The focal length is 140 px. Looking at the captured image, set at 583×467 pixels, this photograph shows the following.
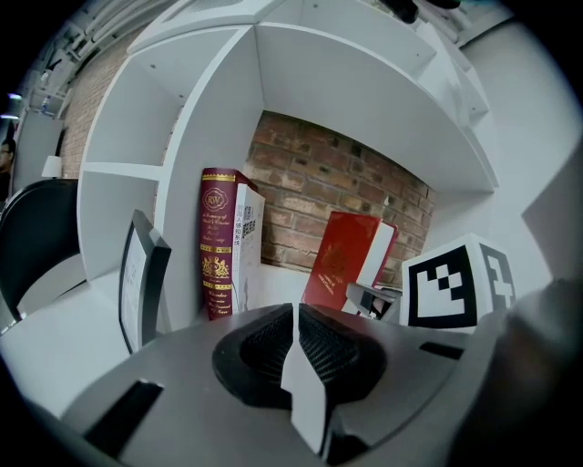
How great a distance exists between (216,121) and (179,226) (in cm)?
14.9

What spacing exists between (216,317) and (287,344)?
0.17m

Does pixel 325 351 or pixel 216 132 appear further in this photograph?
pixel 216 132

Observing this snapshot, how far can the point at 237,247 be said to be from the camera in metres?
0.17

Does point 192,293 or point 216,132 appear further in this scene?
point 192,293

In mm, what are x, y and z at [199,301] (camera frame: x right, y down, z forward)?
(-187, 134, 231)

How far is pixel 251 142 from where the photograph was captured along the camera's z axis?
382 millimetres

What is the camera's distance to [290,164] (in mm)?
406

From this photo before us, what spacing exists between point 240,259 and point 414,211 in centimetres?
67.1

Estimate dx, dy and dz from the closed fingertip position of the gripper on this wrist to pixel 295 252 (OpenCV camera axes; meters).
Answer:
(0.002, 0.004, 0.351)

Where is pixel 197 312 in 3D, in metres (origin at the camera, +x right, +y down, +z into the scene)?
(-0.192, 0.156, 0.224)

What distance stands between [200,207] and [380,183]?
0.54 m

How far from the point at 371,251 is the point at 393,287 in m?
0.53

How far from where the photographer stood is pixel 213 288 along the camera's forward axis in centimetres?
18.7

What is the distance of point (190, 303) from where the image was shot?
195 mm

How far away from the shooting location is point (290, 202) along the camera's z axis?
42.9cm

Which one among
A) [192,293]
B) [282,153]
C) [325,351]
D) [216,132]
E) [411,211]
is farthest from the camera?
[411,211]

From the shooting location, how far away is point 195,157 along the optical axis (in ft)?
0.44

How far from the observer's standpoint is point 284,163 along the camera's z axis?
0.40m

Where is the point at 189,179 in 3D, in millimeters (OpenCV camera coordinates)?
(-125, -68, 138)

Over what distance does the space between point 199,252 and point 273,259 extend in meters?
0.28

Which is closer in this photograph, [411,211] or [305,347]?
[305,347]

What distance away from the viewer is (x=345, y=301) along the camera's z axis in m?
0.21

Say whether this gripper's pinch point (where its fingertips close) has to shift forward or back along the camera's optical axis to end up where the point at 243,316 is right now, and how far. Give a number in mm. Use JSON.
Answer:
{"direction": "back", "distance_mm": 28}

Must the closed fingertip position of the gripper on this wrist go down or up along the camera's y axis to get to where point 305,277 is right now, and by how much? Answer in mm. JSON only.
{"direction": "down", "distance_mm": 85}

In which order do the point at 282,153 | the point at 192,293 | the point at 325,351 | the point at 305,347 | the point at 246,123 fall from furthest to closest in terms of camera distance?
the point at 282,153, the point at 246,123, the point at 192,293, the point at 305,347, the point at 325,351

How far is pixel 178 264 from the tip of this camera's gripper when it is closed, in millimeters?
168
